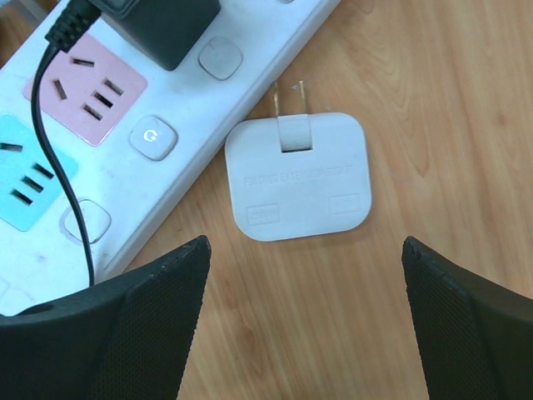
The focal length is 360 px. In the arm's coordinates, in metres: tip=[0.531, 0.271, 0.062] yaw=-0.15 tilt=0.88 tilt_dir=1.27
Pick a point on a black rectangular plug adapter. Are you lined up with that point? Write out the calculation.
Black rectangular plug adapter: at (162, 25)
Where the gripper would land if lowered straight down: (300, 240)
Gap right in the picture ≈ -0.051 m
Gap up in the picture ≈ 0.075 m
Picture right, in the arm's axes = (cos(yaw), sin(yaw)) = (cos(-0.15), sin(-0.15)) = (0.989, -0.149)
Picture up, in the arm's axes = (-sin(yaw), cos(yaw)) = (0.149, 0.989)
Move = gap right × picture right + gap up × picture up = -0.051 × (0.989, -0.149) + 0.075 × (0.149, 0.989) = (-0.039, 0.082) m
Target = tip + move = (0.531, 0.271) + (-0.039, 0.082) = (0.492, 0.353) m
Distance to move = √((-0.039)² + 0.082²) = 0.091 m
Lined up (within 0.02 m)? 0.091 ≥ 0.02, so no
